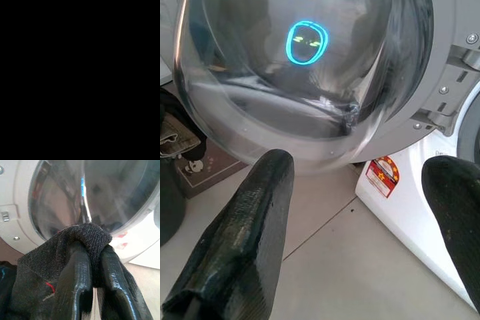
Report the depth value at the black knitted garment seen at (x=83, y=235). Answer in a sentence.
The camera is 8.2cm from the black knitted garment seen at (x=83, y=235).
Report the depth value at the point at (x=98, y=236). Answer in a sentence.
The camera is 8.1cm from the point at (x=98, y=236).
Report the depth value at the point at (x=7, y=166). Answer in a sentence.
The camera is 16.4cm from the point at (x=7, y=166).
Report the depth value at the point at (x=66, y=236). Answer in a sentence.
The camera is 9.8cm from the point at (x=66, y=236).
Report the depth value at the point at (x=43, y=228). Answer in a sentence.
The camera is 25.6cm from the point at (x=43, y=228).
